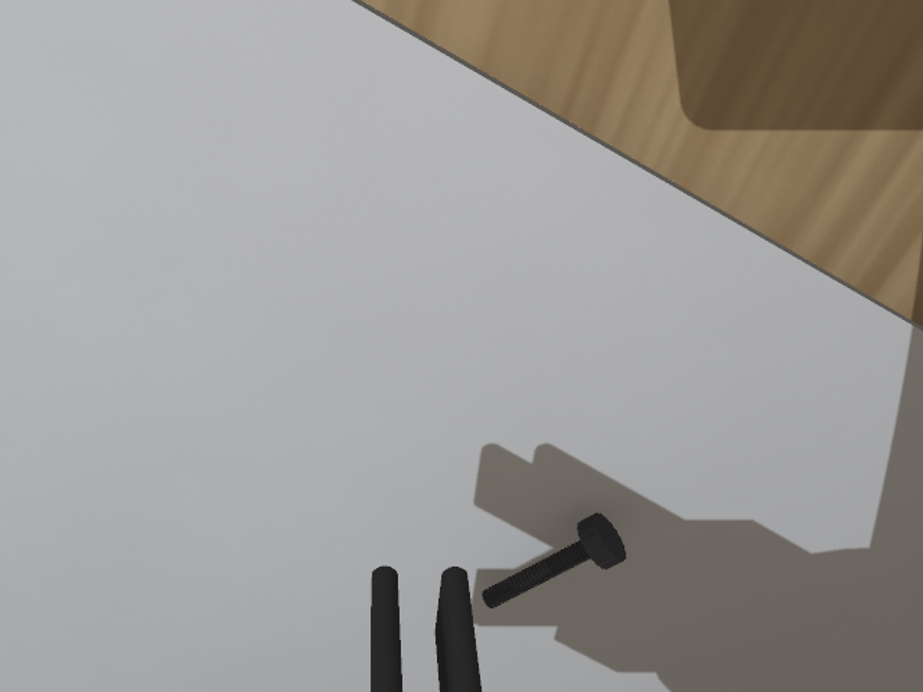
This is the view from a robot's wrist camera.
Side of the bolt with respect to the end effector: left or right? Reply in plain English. Right, I think.
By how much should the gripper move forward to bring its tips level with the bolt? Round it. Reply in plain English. Still 3 cm.
